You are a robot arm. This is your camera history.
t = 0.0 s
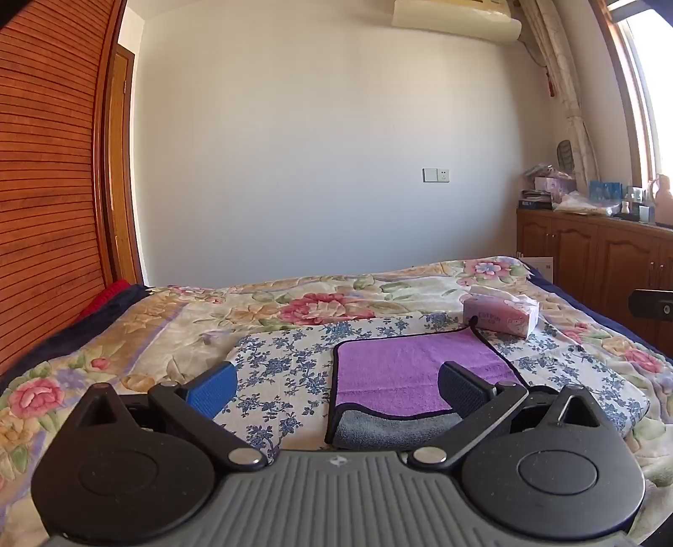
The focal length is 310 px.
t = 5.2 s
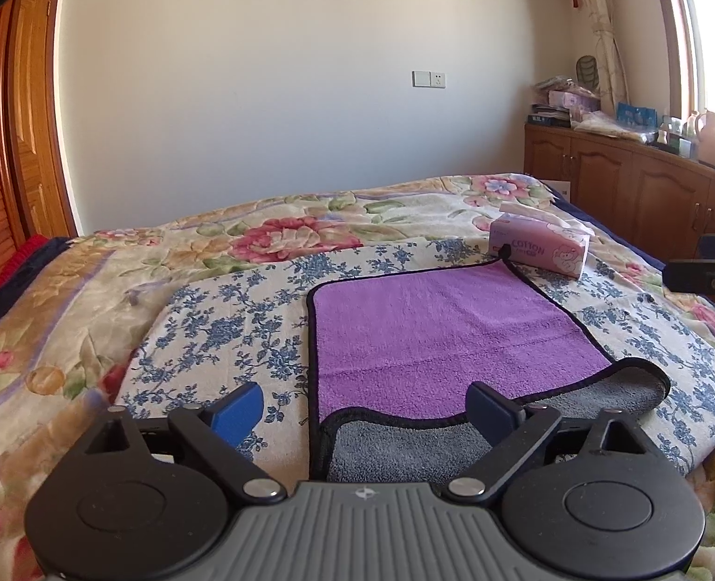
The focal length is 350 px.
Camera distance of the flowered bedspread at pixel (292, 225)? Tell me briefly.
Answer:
Approximately 77.3 centimetres.
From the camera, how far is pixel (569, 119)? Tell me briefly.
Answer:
133.5 centimetres.
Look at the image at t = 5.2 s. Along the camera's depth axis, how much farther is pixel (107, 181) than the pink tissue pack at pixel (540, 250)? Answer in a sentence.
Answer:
That's about 93.1 centimetres.
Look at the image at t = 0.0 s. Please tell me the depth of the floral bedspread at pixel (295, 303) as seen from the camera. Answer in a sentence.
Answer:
I'd estimate 95.0 centimetres.
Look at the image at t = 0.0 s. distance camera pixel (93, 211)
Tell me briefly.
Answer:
Somewhere near 75.1 centimetres.
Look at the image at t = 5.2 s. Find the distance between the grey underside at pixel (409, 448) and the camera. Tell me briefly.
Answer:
20.6 centimetres or so.
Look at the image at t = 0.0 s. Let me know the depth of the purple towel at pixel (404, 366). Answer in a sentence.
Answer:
The purple towel at pixel (404, 366) sits about 49.9 centimetres away.
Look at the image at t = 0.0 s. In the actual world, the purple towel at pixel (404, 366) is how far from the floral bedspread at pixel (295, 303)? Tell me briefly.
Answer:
Estimated: 52.0 centimetres.
